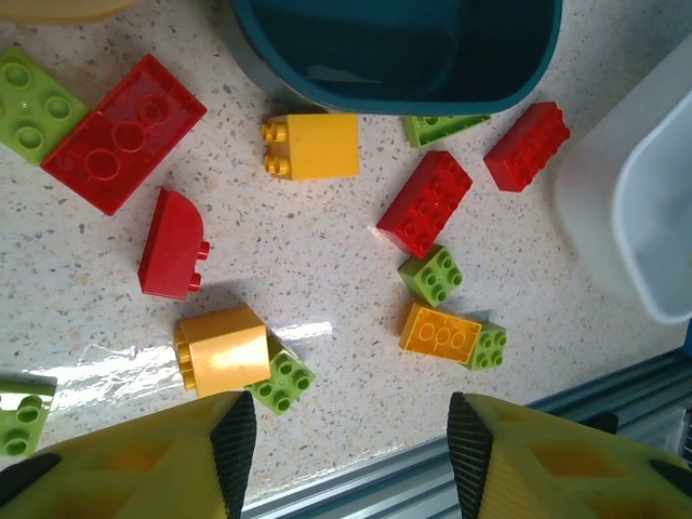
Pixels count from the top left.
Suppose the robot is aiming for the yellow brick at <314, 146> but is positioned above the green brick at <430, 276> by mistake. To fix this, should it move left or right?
left
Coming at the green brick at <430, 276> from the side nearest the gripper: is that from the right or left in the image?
left
